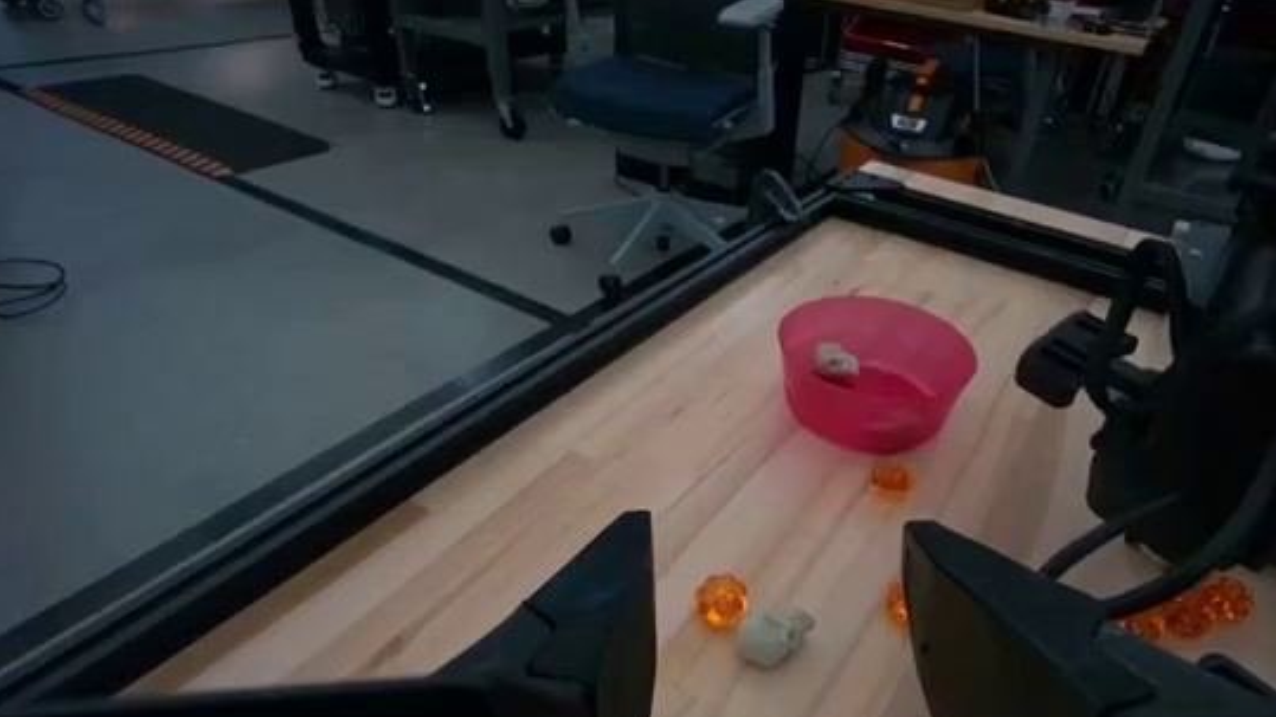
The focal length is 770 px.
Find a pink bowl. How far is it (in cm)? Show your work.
Position in the image: (879, 412)
Endpoints: (784, 375), (974, 375)
Apparent size = 974 - 784 = 190 px
Physical size ≈ 11.1 cm
Distance from the camera = focal length · physical size / apparent size = 770 · 11.1 / 190 = 45.0 cm
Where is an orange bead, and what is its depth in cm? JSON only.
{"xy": [723, 597], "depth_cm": 33.6}
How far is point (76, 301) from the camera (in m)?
2.033
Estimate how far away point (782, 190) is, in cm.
67.3
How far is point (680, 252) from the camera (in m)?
2.502
